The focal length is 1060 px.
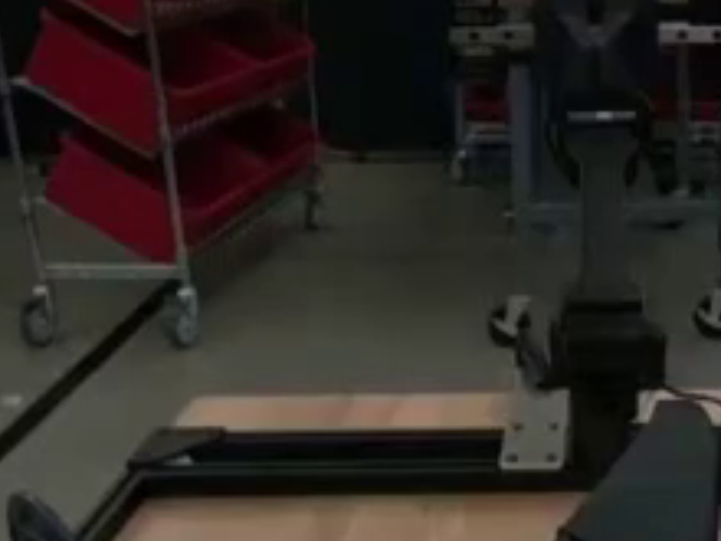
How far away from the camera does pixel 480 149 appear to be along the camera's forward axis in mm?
4938

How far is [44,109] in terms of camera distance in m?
3.37

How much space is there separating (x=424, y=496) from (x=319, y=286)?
273.5 centimetres

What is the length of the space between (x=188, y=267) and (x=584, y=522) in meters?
3.22

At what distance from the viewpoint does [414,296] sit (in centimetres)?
344.6

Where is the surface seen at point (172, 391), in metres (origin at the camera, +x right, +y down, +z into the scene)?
(-0.461, 0.313, 2.944)

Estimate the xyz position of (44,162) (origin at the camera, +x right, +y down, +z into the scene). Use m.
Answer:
(-0.905, -0.324, 3.488)

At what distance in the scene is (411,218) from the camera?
166.92 inches

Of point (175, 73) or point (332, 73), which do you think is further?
point (332, 73)

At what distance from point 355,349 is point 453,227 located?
1148mm

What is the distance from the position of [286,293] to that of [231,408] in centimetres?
251.0

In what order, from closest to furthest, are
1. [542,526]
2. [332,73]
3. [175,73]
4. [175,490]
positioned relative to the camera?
[542,526] → [175,490] → [175,73] → [332,73]

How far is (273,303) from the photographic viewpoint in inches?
137.26

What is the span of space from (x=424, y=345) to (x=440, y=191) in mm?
1632

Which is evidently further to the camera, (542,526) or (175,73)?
(175,73)

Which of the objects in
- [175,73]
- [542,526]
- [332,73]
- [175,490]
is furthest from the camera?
[332,73]

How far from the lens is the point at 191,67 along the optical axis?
332.5 centimetres

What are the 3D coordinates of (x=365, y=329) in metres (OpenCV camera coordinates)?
(0.029, 0.173, 3.215)

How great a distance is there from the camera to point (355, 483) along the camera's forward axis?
0.88 metres

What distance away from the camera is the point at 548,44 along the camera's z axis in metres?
0.60

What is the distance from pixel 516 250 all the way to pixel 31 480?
183.2 cm

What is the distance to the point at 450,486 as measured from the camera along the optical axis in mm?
857
